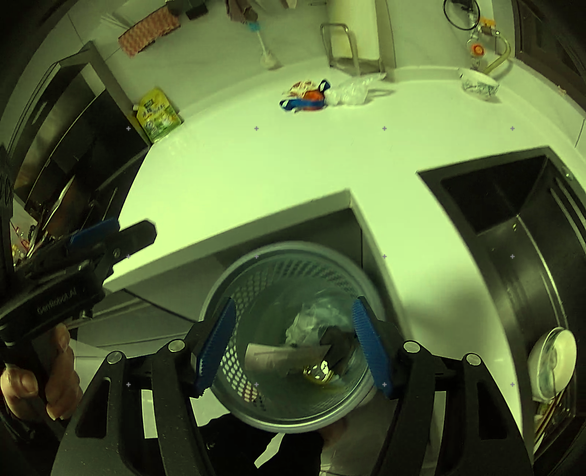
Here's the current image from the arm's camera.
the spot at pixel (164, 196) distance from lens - 15.3 inches
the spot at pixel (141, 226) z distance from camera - 4.9 inches
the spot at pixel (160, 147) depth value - 22.1 inches
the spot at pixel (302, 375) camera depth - 17.7 inches
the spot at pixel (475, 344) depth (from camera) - 5.6 inches
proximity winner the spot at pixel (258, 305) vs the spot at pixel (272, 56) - The spot at pixel (258, 305)
